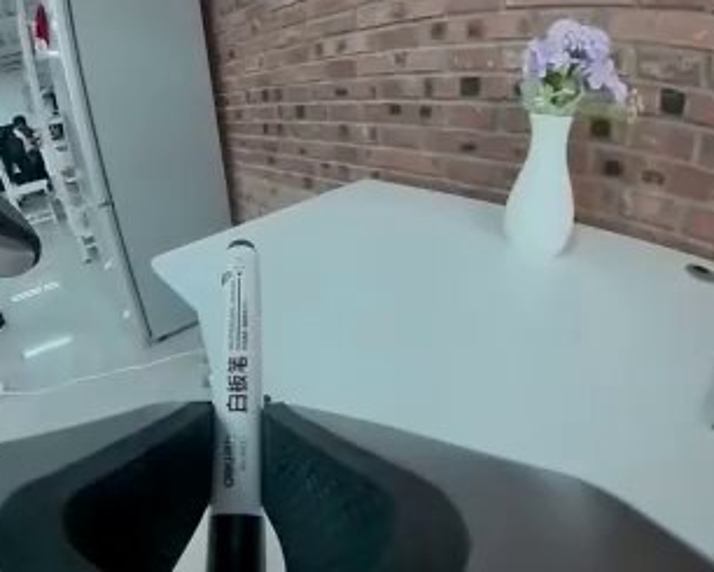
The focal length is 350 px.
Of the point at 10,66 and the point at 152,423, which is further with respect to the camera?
the point at 10,66

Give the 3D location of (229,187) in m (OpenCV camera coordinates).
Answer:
(-0.583, -0.458, 1.553)

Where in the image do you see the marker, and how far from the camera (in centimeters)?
(236,388), 11.2 centimeters

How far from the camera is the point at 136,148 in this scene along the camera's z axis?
1070mm

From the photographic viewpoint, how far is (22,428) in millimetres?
946

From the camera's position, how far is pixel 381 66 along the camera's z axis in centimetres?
82.3

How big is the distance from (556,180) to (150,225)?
51.89 inches

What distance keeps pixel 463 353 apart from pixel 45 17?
64.21 inches

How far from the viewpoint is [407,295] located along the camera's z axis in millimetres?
497

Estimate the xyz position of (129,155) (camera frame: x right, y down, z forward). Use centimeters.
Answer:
(-81.2, -47.1, 105.8)

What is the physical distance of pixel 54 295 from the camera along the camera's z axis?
1728mm

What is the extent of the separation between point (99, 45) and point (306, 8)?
73.1cm

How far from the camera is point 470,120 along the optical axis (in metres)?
0.76

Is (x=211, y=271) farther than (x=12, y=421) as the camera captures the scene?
No

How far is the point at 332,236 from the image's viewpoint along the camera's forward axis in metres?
0.65

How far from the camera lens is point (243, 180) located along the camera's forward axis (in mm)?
1459

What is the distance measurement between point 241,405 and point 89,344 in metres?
1.79

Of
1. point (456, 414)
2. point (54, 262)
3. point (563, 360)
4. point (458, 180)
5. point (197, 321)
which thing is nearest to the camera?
point (456, 414)
